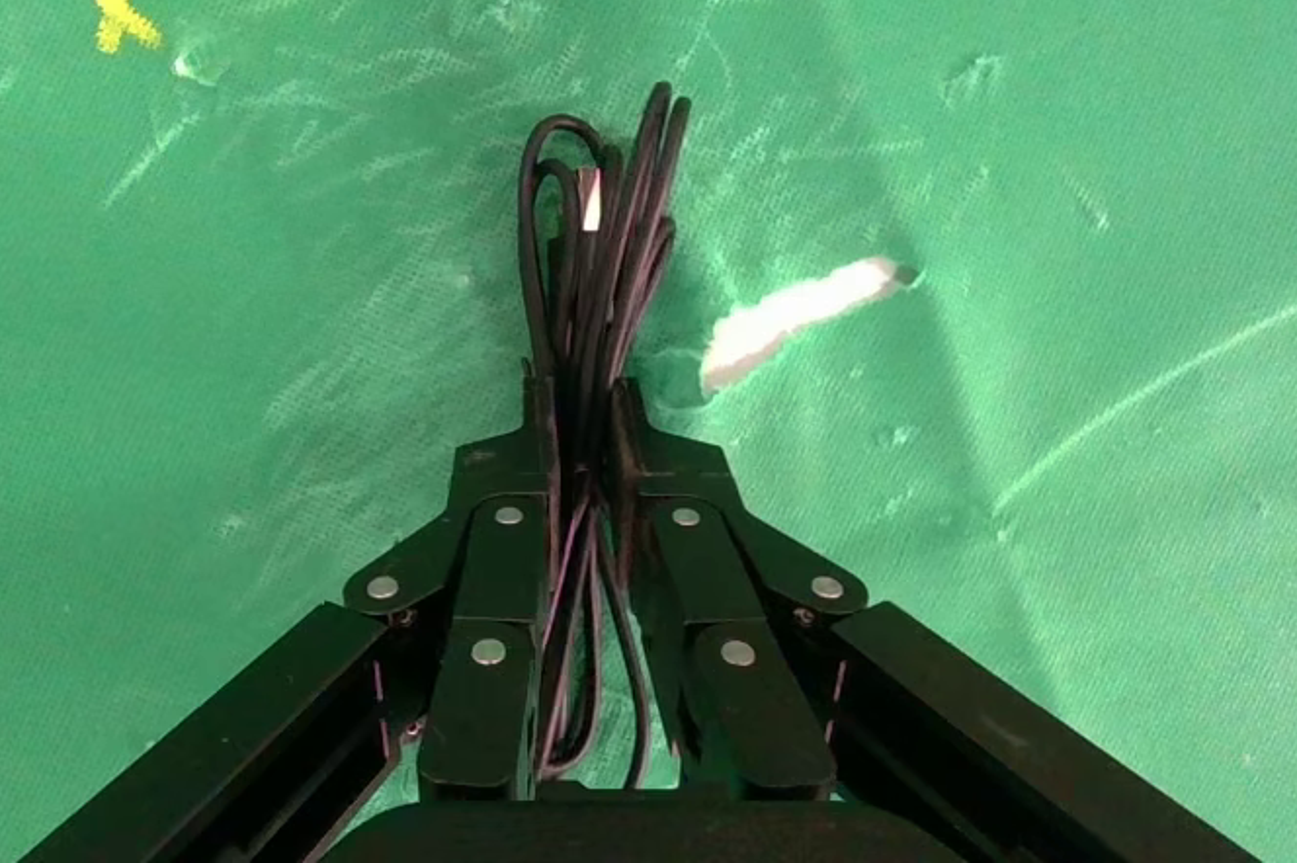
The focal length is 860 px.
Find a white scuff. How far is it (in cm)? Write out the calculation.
Position in the image: (792, 317)
Edges: (700, 365), (889, 258)
Apparent span = √((889 - 700)² + (365 - 258)²) = 217 px
Real span ≈ 4.6 cm
Depth = focal length · real span / apparent span = 860 · 4.6 / 217 = 18.2 cm
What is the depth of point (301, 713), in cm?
8.2
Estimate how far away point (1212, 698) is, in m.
0.190
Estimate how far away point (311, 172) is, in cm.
16.4
